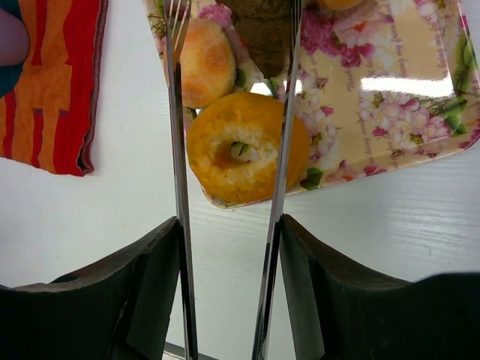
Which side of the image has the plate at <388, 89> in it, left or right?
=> right
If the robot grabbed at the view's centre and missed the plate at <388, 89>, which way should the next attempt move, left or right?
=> right
